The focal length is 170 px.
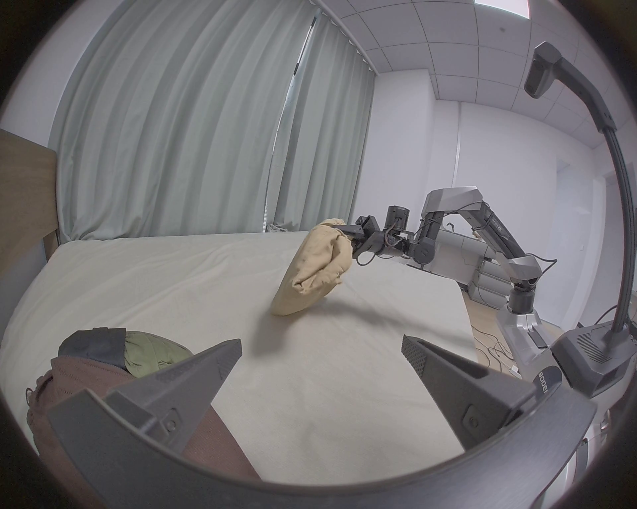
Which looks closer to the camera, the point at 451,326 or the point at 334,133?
the point at 451,326

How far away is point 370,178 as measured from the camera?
7.034 feet

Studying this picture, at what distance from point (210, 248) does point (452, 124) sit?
3.50 m

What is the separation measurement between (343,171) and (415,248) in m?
1.84

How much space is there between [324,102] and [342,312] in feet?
6.09

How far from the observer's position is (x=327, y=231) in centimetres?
31.1

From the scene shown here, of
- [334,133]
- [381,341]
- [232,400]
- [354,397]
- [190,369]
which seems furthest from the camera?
[334,133]

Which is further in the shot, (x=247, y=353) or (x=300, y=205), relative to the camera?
(x=300, y=205)

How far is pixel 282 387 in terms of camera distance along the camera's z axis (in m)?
0.24

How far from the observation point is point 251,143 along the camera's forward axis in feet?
3.49

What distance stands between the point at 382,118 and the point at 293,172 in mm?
1653

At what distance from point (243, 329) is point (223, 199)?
3.425ft

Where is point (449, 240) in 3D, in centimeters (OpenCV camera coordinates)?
(178.8, -19.4, 200.2)

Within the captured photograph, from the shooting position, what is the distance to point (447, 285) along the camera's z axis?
2.900 ft

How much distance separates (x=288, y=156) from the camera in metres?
1.36

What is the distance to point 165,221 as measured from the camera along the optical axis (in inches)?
32.21

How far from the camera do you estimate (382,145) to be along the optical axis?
6.481 ft

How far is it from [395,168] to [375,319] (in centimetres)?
213.6

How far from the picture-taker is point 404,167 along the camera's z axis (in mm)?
1899

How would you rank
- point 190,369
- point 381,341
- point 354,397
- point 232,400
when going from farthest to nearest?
point 381,341
point 354,397
point 232,400
point 190,369

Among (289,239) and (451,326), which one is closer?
(451,326)

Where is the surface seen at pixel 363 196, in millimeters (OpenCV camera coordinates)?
(606, -791, 2231)

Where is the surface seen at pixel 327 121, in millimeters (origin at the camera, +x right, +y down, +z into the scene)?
(95, -1362, 1495)
